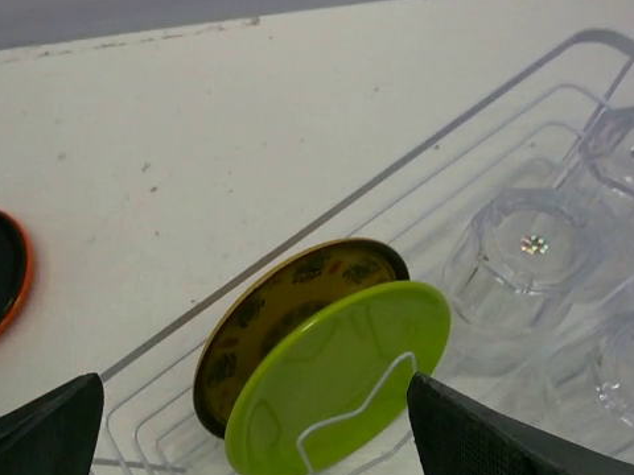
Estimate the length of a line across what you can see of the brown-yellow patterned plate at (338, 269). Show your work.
True span: about 13.1 cm
Edges: (193, 398), (378, 241)
Apparent span = sqrt((378 - 193)^2 + (398 - 241)^2) = 243 px
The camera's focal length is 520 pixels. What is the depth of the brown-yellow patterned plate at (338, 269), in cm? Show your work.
Distance from the camera = focal length * true span / apparent span = 520 * 13.1 / 243 = 28.0 cm
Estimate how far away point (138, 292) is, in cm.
42.6
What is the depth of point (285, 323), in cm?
30.1
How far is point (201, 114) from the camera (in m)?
0.49
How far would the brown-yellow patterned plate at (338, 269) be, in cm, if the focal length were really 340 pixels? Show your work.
Distance from the camera = focal length * true span / apparent span = 340 * 13.1 / 243 = 18.3 cm
